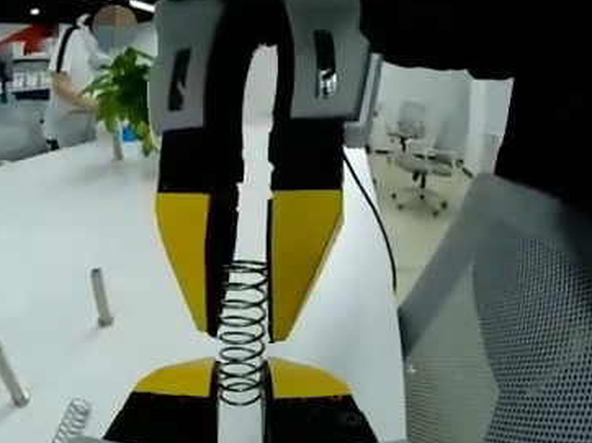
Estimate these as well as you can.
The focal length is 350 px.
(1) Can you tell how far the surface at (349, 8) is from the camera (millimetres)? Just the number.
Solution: 102
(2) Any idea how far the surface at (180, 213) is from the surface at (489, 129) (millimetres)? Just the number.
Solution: 4661
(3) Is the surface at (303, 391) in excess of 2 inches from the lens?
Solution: yes
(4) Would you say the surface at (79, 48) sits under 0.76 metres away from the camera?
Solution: no
